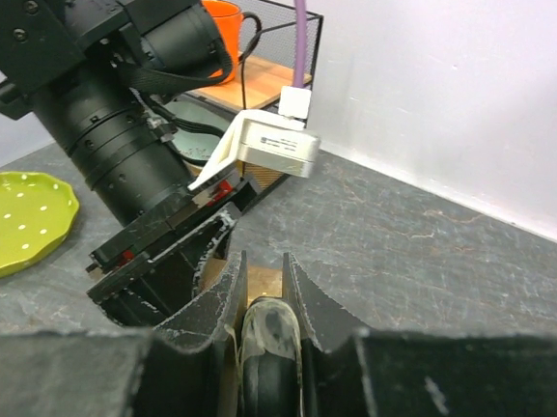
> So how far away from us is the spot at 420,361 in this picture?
It's roughly 3.3 cm from the lens.
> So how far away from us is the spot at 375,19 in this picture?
It's roughly 58.0 cm from the lens.
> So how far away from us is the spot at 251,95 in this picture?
It's roughly 47.8 cm from the lens.
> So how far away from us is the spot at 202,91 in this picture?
It's roughly 47.7 cm from the lens.
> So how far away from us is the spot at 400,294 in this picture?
It's roughly 47.8 cm from the lens.
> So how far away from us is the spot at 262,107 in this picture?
It's roughly 47.0 cm from the lens.
